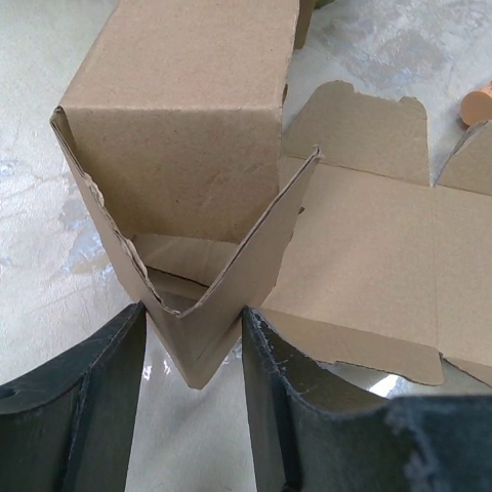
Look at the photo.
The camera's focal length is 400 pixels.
lateral correction for the cardboard at (404, 272): right
camera depth of the cardboard at (404, 272): 20.9 cm
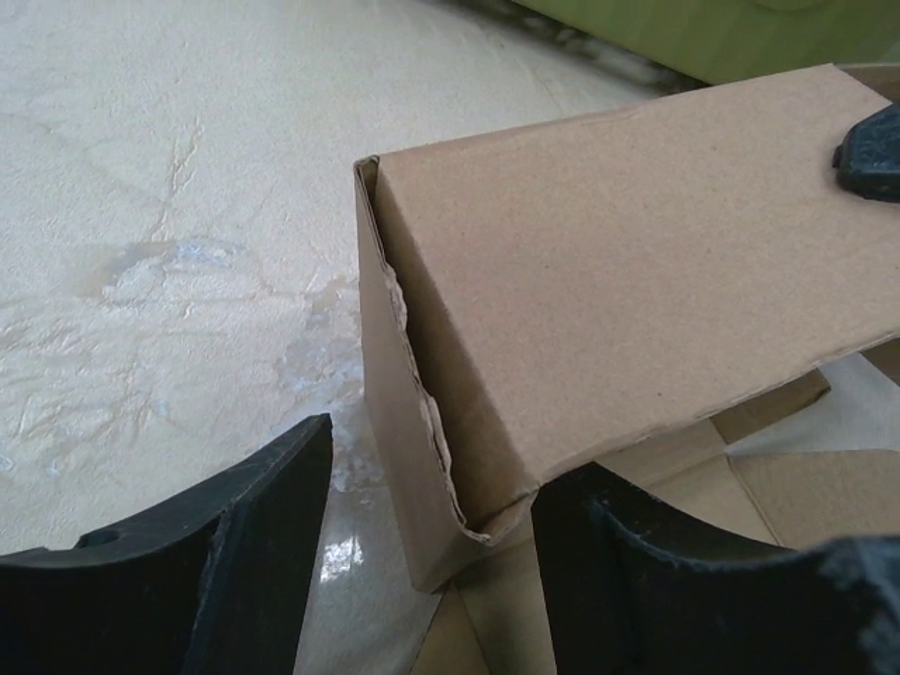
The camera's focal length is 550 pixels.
lateral correction for the box at (585, 284): right
camera depth of the box at (585, 284): 8.1 cm
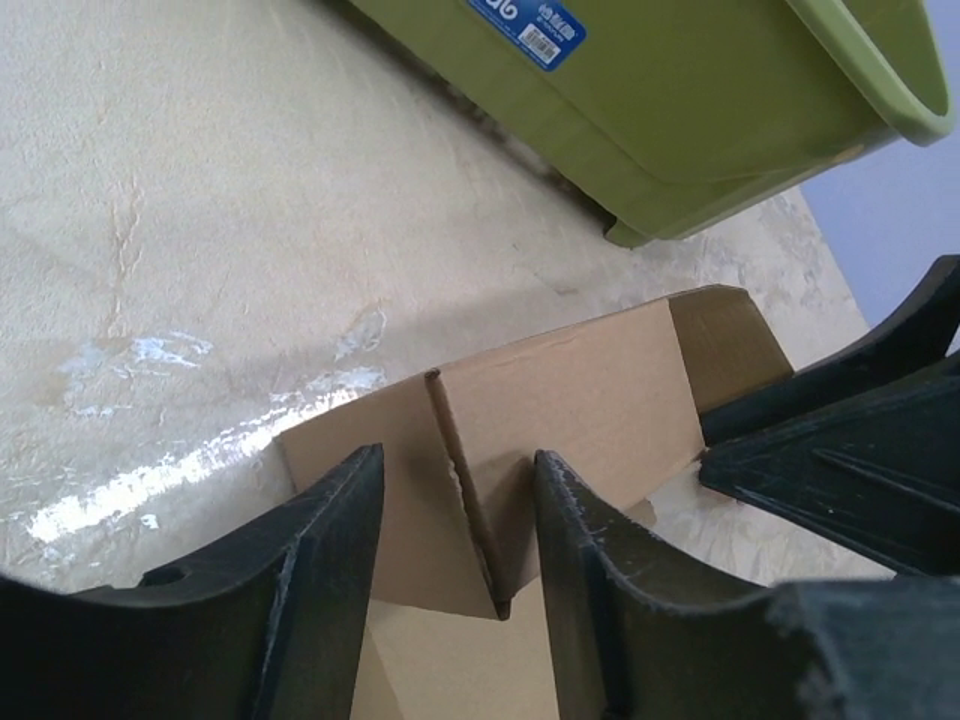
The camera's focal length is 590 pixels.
lateral correction for the box at (608, 390): right
camera depth of the box at (608, 390): 17.6 cm
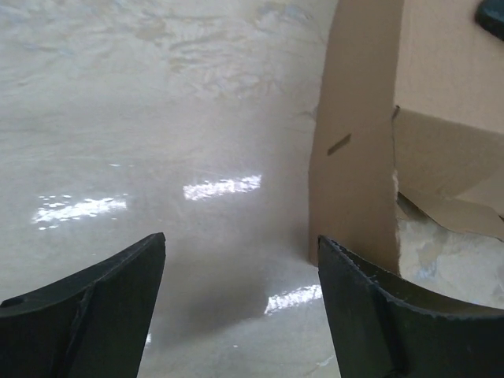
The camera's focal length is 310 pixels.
lateral correction for the box at (410, 117): right
camera depth of the box at (410, 117): 11.9 cm
